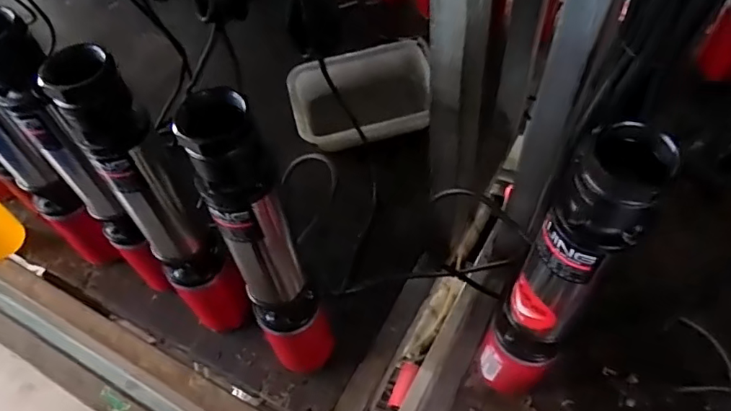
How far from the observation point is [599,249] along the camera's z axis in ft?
1.259

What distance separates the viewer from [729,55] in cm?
39.8

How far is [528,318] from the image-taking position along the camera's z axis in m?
0.507

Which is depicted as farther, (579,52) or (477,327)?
(477,327)

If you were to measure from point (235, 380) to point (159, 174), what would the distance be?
0.340 m

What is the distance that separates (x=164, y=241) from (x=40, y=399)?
1.249 meters

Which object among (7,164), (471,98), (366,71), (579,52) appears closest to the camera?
(579,52)

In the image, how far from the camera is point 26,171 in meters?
0.680

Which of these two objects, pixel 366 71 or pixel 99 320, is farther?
pixel 366 71

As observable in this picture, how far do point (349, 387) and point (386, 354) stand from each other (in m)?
0.065

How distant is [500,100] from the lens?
2.727 ft

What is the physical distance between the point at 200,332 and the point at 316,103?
45.3 cm

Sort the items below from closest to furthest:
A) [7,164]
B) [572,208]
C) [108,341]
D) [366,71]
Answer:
[572,208] → [7,164] → [108,341] → [366,71]

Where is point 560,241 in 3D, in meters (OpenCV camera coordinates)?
(0.143, 0.026, 0.399)

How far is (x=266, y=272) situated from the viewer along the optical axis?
1.769 ft

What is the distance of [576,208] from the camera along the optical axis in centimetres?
37.0

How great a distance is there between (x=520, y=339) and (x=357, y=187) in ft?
1.236

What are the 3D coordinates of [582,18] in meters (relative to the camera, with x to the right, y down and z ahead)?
(0.175, -0.151, 0.440)

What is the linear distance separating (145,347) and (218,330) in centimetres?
10.6

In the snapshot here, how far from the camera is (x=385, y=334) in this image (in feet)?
2.407

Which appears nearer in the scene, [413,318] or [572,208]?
[572,208]

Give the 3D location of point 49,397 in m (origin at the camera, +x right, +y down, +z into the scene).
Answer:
(-0.883, 0.537, 1.522)

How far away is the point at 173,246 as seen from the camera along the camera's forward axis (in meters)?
0.615
